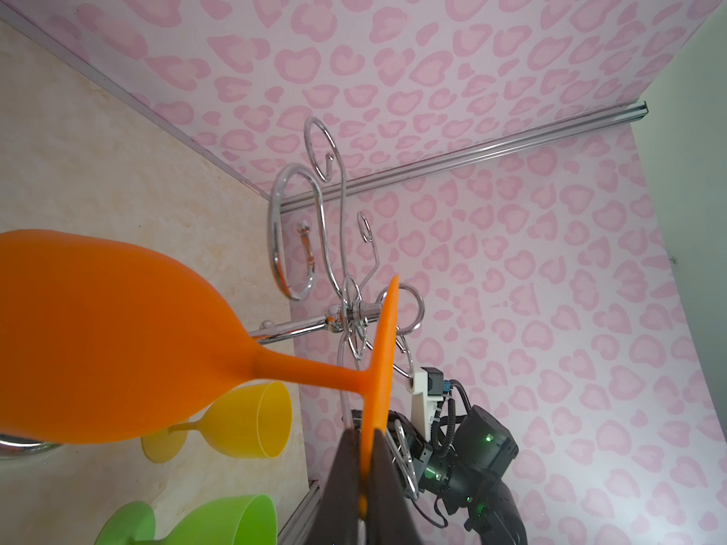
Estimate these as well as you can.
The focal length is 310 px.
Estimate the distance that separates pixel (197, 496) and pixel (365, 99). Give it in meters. Somewhere around 0.676 m.
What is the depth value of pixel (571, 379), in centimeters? It's about 73.7 cm away.
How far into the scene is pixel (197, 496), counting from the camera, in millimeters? It's 439 mm away.
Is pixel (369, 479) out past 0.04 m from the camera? yes
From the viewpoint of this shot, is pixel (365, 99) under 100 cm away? yes
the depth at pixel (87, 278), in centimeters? That's 9.2 cm.
